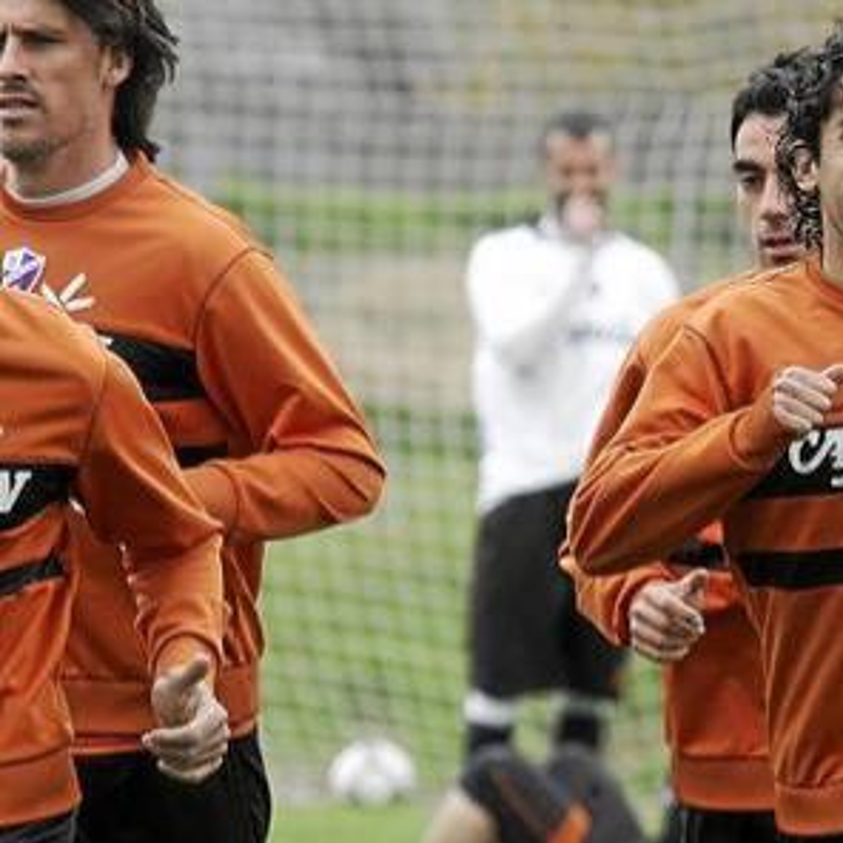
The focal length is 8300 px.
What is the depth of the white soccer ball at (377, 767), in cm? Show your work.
Edges: (326, 773), (418, 772)
Real span ≈ 36.9 cm
Apparent span = √((418 − 326)² + (773 − 772)²) = 92 px
Distance = focal length × real span ÷ apparent span = 8300 × 36.9 ÷ 92 = 3329.0 cm
